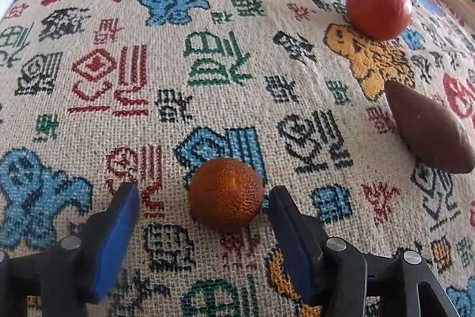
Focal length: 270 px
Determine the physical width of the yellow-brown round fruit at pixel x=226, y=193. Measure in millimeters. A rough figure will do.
29 millimeters
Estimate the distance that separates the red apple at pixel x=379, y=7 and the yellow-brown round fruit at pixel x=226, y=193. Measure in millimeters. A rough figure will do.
Around 201 millimeters, point to point.
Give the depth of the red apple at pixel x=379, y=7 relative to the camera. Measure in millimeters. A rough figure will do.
180 millimeters from the camera.
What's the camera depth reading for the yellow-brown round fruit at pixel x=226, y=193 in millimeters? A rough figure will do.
99 millimeters from the camera.
